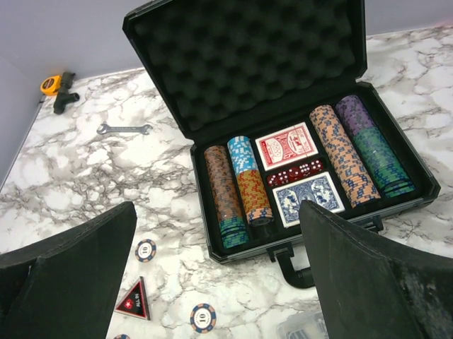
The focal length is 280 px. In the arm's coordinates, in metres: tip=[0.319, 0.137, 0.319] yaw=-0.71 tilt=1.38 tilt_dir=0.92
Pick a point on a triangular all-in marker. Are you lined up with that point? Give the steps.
Triangular all-in marker: pixel (132, 305)
Where the gripper would land if lowered straight down: (283, 278)
Offset right in the image ≈ -0.248 m
Offset up in the image ≈ -0.030 m
Image right, in the arm's axes = (cos(yaw), sin(yaw)) = (cos(-0.71), sin(-0.71)) = (0.758, -0.652)
Image up, in the arm's axes = (-sin(yaw), cos(yaw)) = (0.652, 0.758)
Move = offset right · image right + offset up · image up = -0.248 · (0.758, -0.652) + (-0.030) · (0.652, 0.758) = (-0.208, 0.139) m
New position = tip + move = (0.319, 0.137) + (-0.208, 0.139) = (0.111, 0.276) m
Distance to move = √((-0.208)² + 0.139²) = 0.250 m
Lined up (within 0.02 m)? 0.250 ≥ 0.02, so no
